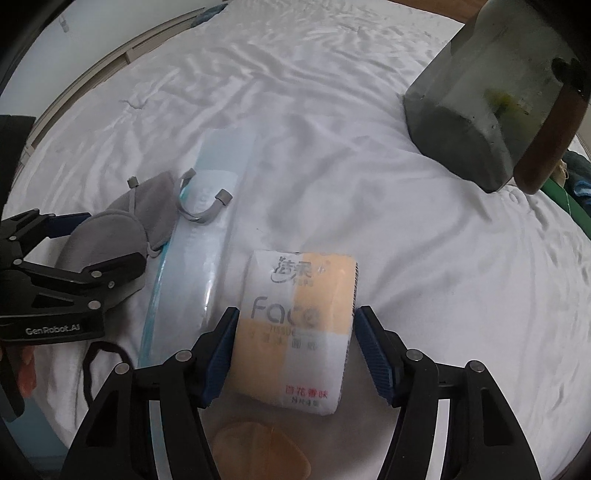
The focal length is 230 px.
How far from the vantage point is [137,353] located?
0.411 ft

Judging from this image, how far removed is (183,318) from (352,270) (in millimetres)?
97

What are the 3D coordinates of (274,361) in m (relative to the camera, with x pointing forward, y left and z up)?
(0.092, 0.010, -0.047)

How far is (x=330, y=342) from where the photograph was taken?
0.092 meters

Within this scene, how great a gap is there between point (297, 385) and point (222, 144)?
173 millimetres

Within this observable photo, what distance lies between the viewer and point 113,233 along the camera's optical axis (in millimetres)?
127

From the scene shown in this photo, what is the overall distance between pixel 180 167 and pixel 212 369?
177mm

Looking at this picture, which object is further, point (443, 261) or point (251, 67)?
point (251, 67)

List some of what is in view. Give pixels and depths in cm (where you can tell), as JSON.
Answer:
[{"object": "bag", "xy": [207, 258], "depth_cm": 13.4}, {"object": "mask", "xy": [110, 236]}, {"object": "dark translucent storage box", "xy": [461, 118], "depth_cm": 12.2}, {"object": "orange translucent disc", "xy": [258, 450]}, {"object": "brown handle", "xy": [550, 129]}]

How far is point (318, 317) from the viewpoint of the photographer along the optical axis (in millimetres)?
95

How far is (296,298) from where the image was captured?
0.099 meters

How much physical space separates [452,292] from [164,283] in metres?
0.179

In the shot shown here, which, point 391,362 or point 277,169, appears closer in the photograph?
point 391,362

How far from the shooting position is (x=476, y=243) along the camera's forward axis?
13.0cm

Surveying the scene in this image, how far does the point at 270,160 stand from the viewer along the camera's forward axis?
169mm

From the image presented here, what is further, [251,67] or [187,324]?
[251,67]

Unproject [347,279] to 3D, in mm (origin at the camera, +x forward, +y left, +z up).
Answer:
(100, -22, -12)

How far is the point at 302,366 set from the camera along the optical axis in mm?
90
